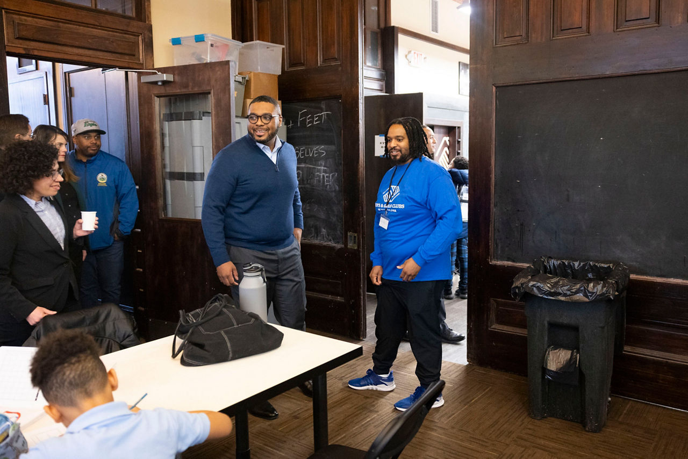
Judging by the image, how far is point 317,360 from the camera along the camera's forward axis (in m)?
1.87

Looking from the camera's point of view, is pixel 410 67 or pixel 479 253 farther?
pixel 410 67

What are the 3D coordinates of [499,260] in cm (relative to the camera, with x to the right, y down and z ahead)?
(92, 18, 346)

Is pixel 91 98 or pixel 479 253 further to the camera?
pixel 91 98

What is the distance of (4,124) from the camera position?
285cm

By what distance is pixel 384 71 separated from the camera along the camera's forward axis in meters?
6.34

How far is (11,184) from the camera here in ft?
7.53

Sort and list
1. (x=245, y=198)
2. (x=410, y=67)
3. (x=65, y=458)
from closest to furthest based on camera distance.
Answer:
(x=65, y=458) → (x=245, y=198) → (x=410, y=67)

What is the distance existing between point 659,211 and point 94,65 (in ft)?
11.3

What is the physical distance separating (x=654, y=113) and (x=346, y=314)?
7.67 ft

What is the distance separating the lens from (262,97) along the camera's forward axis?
9.85ft

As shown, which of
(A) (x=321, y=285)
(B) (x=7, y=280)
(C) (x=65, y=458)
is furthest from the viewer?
(A) (x=321, y=285)

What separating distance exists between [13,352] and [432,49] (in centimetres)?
673

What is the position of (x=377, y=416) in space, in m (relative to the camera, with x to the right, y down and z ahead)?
(0.17, 0.93, 2.91)

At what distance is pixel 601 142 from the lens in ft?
10.1

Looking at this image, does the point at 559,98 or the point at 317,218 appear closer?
the point at 559,98

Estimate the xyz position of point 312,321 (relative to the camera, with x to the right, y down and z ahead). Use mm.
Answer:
(-242, 693, 4406)

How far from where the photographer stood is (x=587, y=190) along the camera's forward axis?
313cm

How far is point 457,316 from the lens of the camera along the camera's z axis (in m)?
4.87

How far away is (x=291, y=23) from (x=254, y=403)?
3325mm

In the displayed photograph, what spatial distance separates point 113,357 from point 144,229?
243 centimetres

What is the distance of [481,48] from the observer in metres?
3.39

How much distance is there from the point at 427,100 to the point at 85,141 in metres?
3.73
